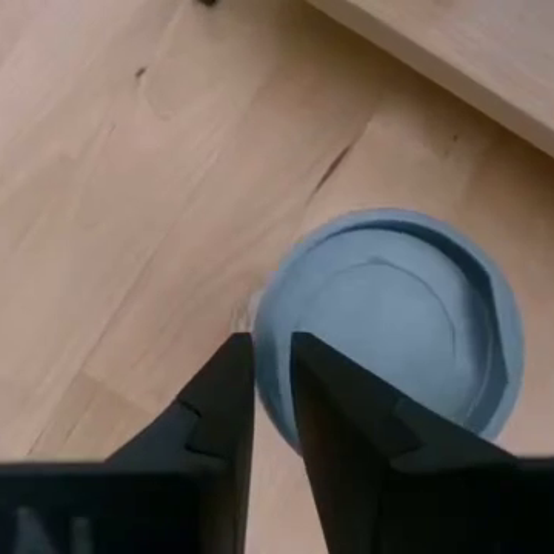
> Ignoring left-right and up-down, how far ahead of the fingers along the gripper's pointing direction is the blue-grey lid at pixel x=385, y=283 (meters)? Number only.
0.016
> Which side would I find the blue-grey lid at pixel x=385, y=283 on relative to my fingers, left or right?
right
